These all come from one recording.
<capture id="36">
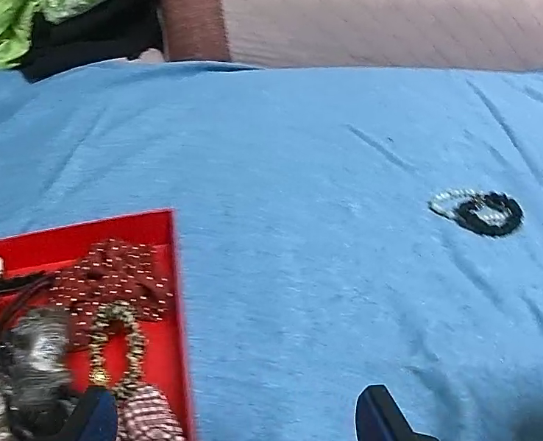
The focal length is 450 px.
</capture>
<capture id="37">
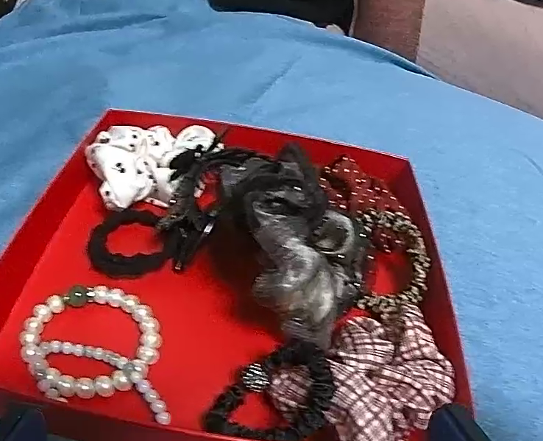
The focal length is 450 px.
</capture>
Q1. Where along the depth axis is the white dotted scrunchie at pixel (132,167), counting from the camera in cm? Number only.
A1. 26.5

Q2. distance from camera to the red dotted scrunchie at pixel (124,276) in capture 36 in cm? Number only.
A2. 28.5

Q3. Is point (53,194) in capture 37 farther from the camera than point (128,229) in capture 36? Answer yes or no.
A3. No

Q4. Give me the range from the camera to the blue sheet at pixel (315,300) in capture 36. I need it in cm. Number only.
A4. 30.6

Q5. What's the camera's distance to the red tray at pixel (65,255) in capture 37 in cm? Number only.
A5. 24.5

